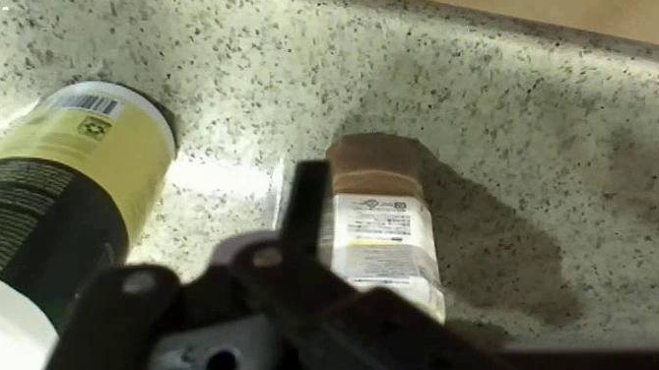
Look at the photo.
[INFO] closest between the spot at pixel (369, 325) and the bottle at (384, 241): spot at pixel (369, 325)
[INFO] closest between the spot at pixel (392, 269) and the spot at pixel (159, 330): spot at pixel (159, 330)
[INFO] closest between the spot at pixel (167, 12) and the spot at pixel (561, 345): spot at pixel (167, 12)
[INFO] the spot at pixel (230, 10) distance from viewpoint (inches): 16.2
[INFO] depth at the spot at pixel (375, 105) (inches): 17.3
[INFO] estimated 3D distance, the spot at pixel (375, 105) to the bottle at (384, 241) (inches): 4.9
